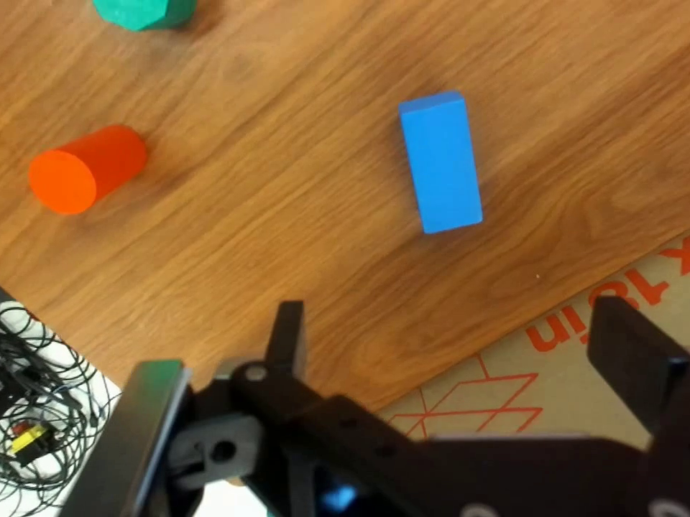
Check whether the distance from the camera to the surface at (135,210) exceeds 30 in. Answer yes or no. no
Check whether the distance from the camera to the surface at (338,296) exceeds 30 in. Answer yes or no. no
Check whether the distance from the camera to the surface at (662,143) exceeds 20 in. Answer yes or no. no
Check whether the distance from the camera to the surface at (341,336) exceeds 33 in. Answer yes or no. no
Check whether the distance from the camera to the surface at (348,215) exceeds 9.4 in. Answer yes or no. yes
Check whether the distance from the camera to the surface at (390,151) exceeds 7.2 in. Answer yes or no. yes
